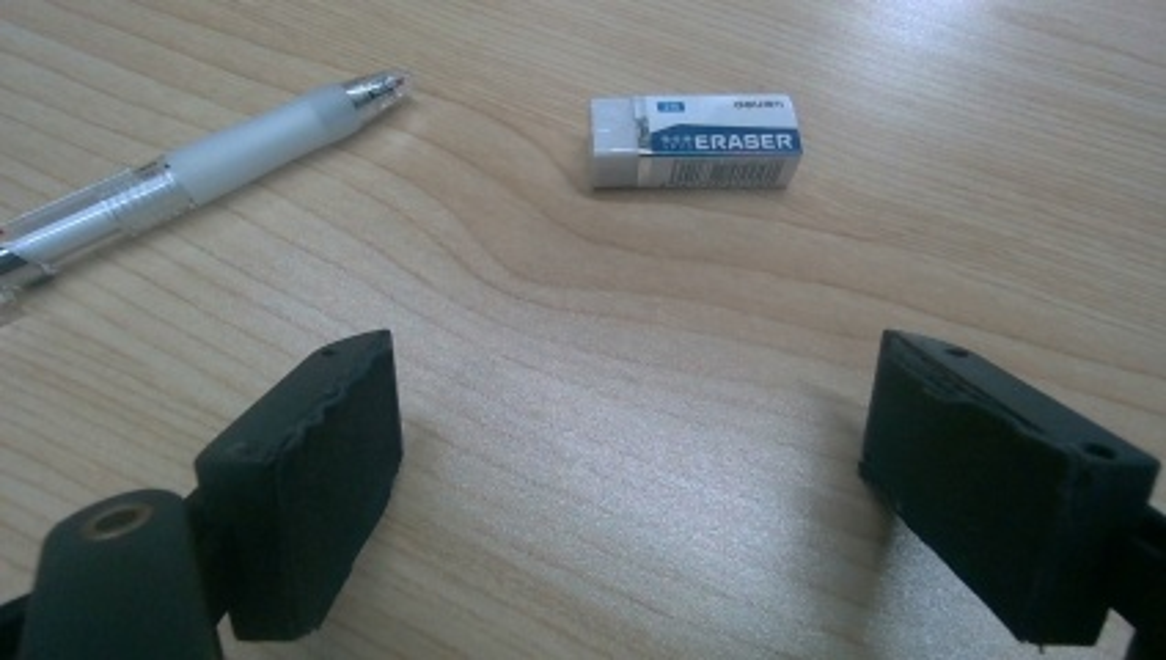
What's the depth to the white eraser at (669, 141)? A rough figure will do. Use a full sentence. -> The white eraser at (669, 141) sits 5 in from the camera.
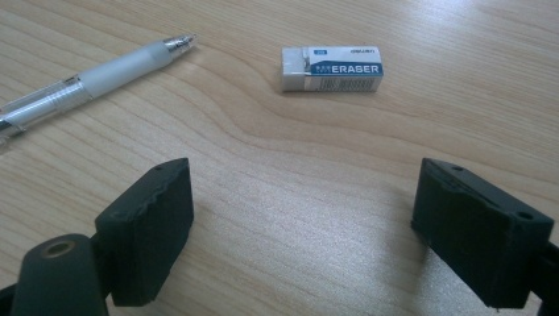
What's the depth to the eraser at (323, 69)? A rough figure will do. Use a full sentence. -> The eraser at (323, 69) sits 5 in from the camera.
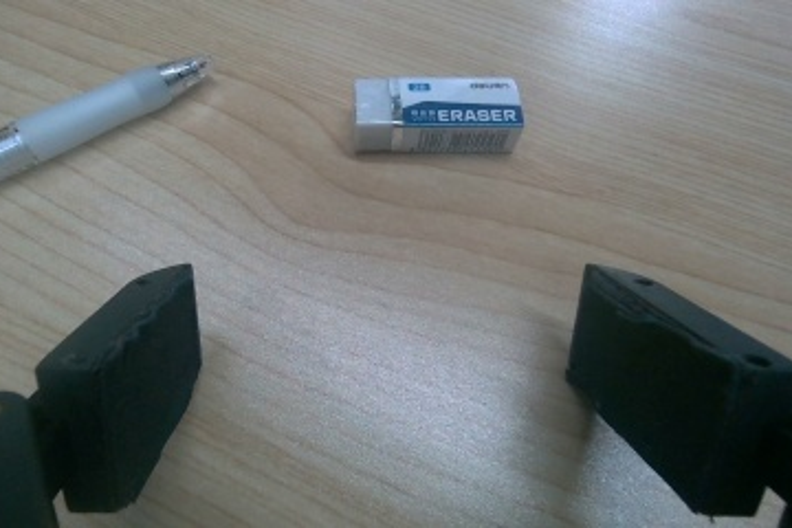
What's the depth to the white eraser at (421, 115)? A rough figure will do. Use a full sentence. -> The white eraser at (421, 115) sits 5 in from the camera.
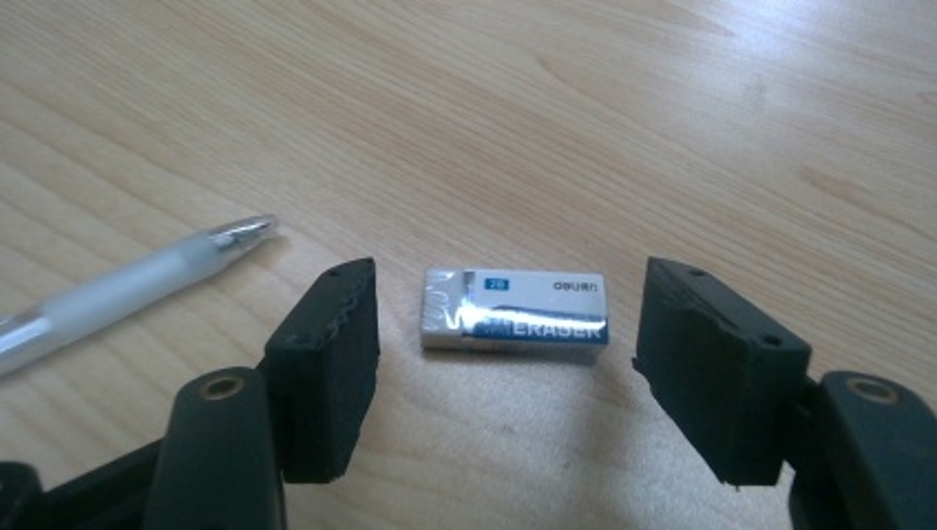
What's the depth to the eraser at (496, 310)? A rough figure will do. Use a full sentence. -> The eraser at (496, 310) sits 4 in from the camera.
